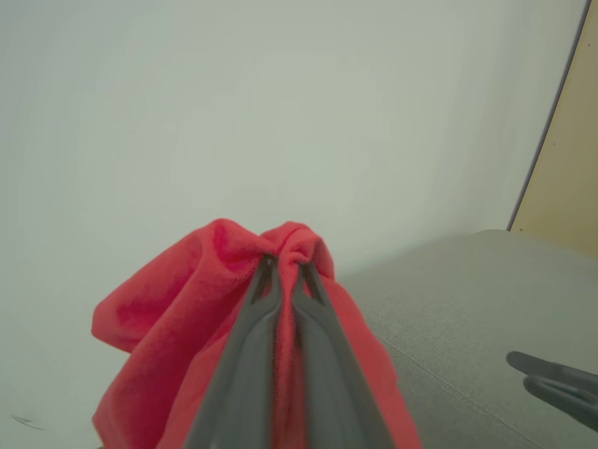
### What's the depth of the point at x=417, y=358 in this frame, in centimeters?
About 44.8 cm from the camera.

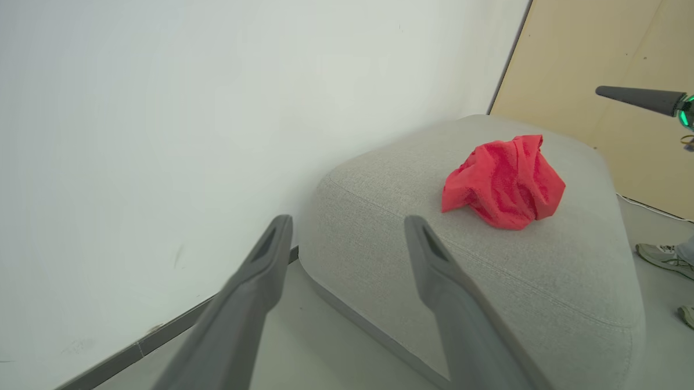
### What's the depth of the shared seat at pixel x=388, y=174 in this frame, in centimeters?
About 50.6 cm from the camera.

